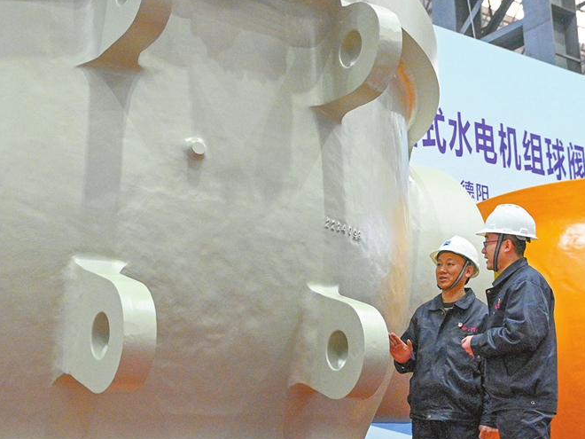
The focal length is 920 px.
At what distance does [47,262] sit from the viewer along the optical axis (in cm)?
187

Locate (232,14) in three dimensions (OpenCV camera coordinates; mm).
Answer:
(-136, -467, 2117)

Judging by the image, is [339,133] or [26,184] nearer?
[26,184]

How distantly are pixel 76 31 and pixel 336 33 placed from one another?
64 centimetres

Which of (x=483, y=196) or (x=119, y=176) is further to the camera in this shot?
(x=483, y=196)

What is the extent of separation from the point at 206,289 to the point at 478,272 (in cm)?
122

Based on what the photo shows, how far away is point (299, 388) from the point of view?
85.0 inches

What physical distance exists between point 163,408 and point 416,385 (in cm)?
115

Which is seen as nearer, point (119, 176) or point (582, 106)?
point (119, 176)

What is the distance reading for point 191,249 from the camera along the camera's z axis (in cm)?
198

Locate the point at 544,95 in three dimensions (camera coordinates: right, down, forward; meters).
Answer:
(1.94, -0.95, 6.98)

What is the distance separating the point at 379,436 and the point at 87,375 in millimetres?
4702

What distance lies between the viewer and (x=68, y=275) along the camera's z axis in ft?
6.17

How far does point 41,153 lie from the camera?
1878 millimetres

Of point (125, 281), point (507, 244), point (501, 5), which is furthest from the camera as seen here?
point (501, 5)

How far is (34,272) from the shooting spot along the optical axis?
1866 mm

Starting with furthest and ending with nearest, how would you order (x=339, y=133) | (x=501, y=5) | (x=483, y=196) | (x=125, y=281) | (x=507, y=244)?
(x=501, y=5) > (x=483, y=196) > (x=507, y=244) > (x=339, y=133) > (x=125, y=281)

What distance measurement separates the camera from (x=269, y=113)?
2123 millimetres

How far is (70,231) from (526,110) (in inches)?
215

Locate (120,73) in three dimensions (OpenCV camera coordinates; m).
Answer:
(-0.36, -0.31, 1.96)

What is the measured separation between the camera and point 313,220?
216 centimetres

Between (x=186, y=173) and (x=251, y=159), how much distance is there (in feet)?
0.55

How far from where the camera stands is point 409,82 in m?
2.70
